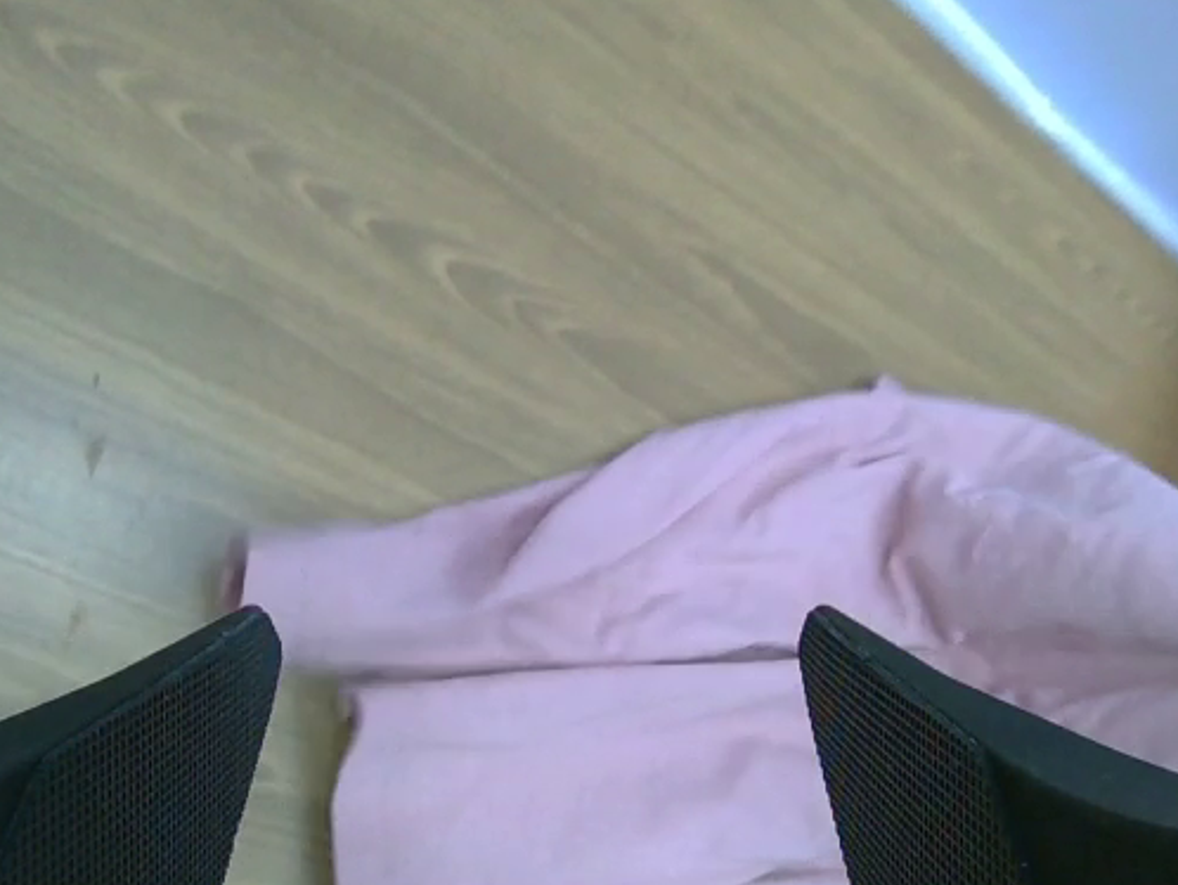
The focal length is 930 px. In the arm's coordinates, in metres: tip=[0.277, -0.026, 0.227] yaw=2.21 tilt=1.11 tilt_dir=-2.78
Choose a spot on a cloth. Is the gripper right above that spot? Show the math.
Cloth: at (578, 793)
Where the gripper would land: (273, 647)
Gap right in the picture ~ 0.126 m
Gap up in the picture ~ -0.060 m
Picture right, in the arm's axes = (cos(yaw), sin(yaw)) = (cos(2.21), sin(2.21)) = (-0.597, 0.803)
Picture up, in the arm's axes = (-sin(yaw), cos(yaw)) = (-0.803, -0.597)
Move = gap right * picture right + gap up * picture up = 0.126 * (-0.597, 0.803) + (-0.060) * (-0.803, -0.597) = (-0.027, 0.137) m
Target = tip + move = (0.277, -0.026) + (-0.027, 0.137) = (0.250, 0.111) m
Length of the move = sqrt((-0.027)**2 + 0.137**2) = 0.140 m
Lined up (within 0.02 m)? 0.140 >= 0.02, so no
